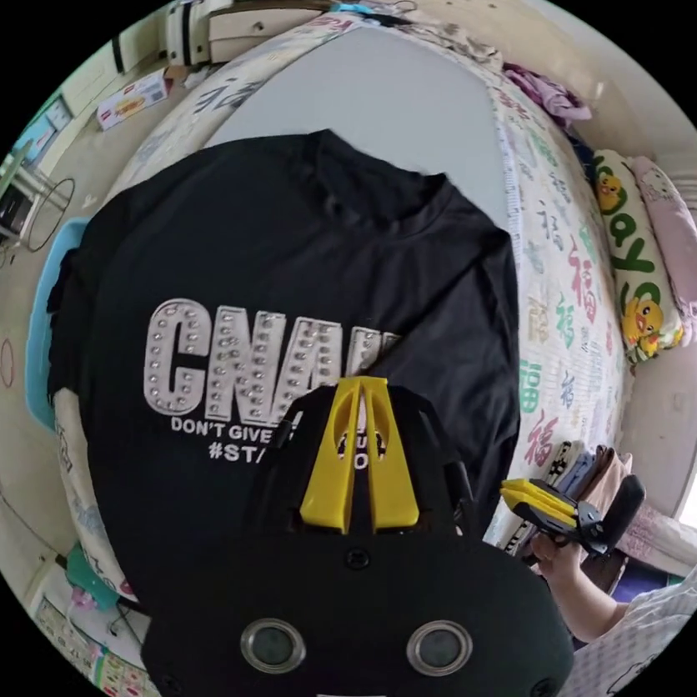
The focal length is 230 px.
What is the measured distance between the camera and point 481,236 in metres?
0.29

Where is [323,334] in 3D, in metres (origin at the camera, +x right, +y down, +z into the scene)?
(-0.025, -0.014, 0.233)

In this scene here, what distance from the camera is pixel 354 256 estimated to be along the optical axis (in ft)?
0.81

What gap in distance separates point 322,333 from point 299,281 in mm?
58

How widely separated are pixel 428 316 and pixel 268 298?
0.18 m

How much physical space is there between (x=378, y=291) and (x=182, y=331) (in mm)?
205

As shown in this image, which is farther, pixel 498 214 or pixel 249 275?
pixel 498 214

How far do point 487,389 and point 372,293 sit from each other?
0.668 ft

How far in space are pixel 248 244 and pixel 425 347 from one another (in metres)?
0.22

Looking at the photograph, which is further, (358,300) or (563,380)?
(563,380)

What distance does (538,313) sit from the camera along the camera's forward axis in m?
0.35

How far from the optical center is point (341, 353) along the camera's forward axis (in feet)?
0.78

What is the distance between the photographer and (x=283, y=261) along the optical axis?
0.23 metres

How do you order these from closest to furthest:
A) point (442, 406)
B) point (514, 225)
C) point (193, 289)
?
1. point (193, 289)
2. point (442, 406)
3. point (514, 225)

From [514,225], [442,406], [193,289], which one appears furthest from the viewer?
[514,225]

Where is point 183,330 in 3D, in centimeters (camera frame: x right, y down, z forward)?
(-16.1, -2.1, 19.7)

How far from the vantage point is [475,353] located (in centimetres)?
28.0

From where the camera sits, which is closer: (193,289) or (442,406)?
(193,289)

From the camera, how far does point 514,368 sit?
0.986 feet

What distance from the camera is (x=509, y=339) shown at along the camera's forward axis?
11.77 inches

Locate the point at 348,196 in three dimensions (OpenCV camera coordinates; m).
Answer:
(-0.003, -0.179, 0.246)

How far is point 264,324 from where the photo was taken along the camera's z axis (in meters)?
0.22

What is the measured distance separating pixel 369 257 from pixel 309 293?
0.08 m
